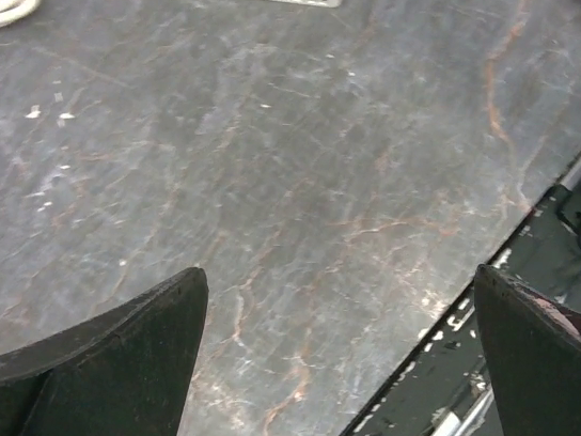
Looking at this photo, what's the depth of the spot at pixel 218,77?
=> Approximately 39.7 centimetres.
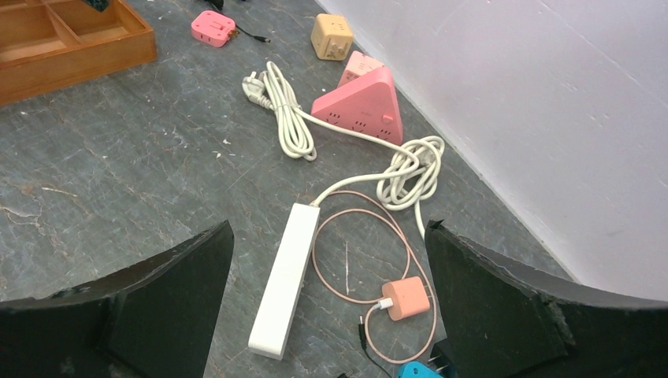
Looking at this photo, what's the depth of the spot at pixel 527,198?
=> Approximately 56.8 centimetres.
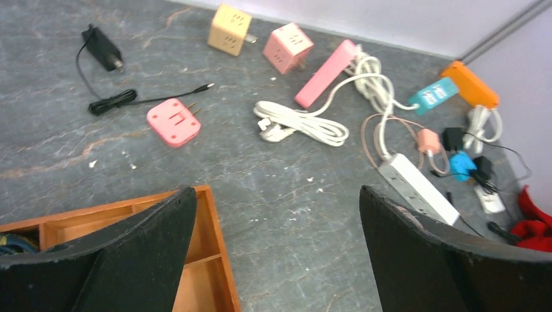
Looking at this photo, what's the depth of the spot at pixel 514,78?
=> Approximately 74.7 centimetres.
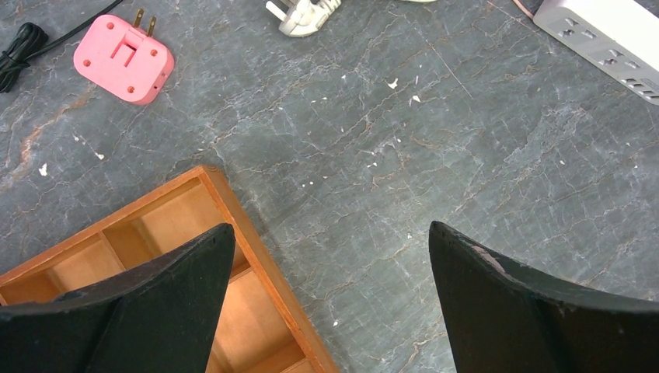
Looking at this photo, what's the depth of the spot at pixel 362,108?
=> Approximately 30.7 centimetres.
